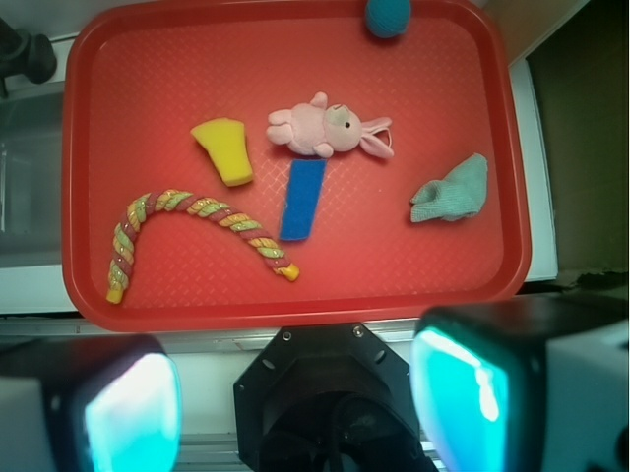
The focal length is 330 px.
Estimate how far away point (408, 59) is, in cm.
30.1
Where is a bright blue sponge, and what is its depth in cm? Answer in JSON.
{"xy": [302, 201], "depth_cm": 28.7}
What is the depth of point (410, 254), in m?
0.291
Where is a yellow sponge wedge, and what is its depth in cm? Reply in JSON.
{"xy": [223, 148], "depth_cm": 27.8}
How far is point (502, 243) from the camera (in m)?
0.292
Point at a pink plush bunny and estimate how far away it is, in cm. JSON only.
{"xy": [325, 131], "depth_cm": 27.7}
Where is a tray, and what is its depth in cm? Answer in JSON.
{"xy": [148, 97], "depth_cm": 29.7}
